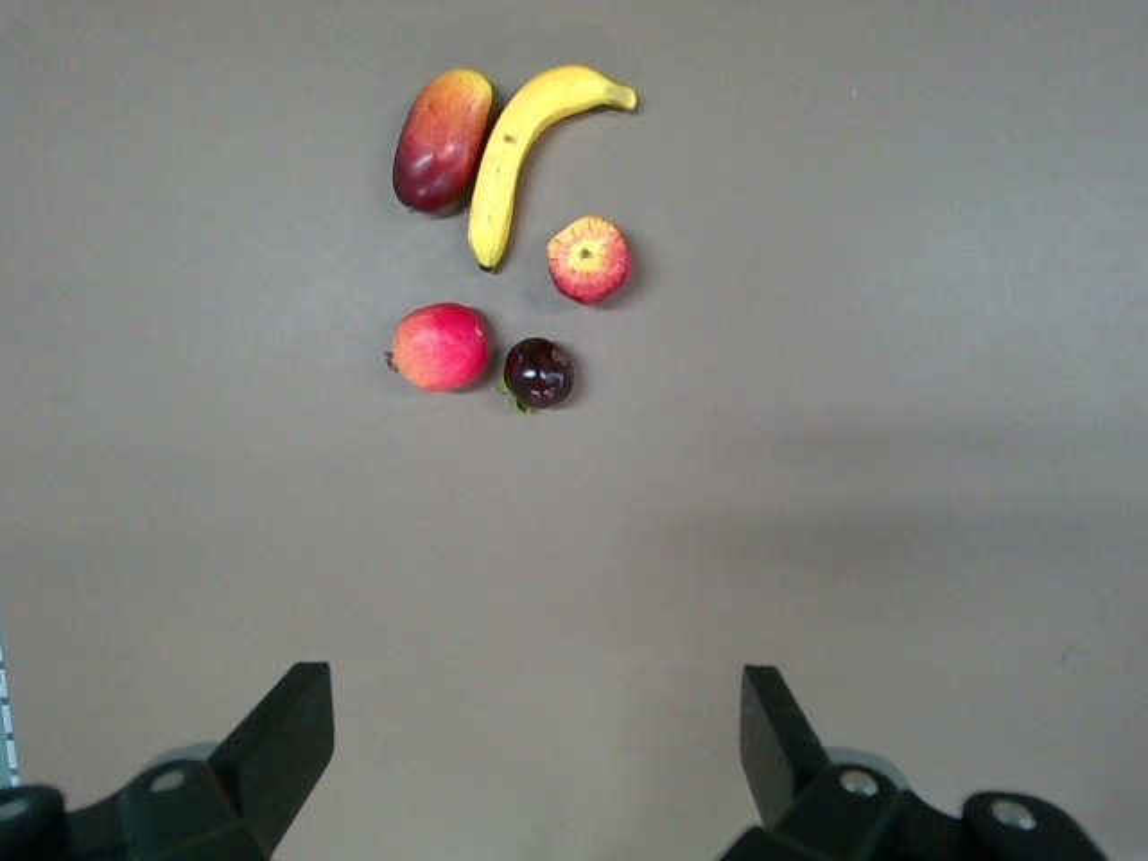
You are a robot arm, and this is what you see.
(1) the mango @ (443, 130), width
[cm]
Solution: Roughly 6.3 cm.
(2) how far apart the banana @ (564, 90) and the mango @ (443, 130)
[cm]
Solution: Roughly 10.3 cm.
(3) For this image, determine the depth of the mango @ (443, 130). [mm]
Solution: Roughly 557 mm.
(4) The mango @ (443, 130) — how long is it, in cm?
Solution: Roughly 11.5 cm.
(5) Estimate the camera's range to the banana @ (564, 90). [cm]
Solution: Roughly 56.4 cm.
